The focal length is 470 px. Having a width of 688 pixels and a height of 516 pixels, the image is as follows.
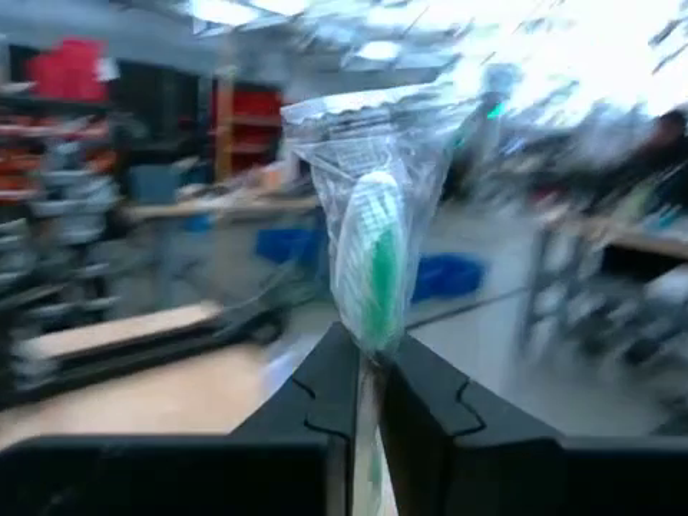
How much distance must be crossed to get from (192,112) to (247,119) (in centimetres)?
55.5

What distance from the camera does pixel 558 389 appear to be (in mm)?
2394

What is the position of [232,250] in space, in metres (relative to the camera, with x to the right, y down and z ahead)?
(-1.018, -0.073, 4.156)

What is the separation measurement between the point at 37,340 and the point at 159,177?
5.330 feet

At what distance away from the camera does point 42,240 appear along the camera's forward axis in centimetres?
188.9

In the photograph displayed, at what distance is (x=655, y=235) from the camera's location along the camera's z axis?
2.174 meters

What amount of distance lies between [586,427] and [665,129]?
1.537 m

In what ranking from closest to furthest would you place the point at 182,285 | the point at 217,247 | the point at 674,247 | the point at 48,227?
the point at 48,227, the point at 674,247, the point at 182,285, the point at 217,247

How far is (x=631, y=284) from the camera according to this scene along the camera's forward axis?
2478 millimetres

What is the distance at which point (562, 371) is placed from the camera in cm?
258.9

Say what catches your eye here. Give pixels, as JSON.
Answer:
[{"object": "clear wrapper", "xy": [369, 215]}]

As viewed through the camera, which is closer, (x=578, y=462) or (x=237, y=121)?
(x=578, y=462)

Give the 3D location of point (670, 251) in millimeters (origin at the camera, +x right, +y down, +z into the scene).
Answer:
(1652, -34, 2428)

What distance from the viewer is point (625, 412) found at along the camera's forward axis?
7.390 ft

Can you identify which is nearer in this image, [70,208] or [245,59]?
[70,208]

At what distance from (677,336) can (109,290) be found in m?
2.963

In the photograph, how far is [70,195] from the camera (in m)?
1.906

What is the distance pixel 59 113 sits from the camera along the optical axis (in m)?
1.813
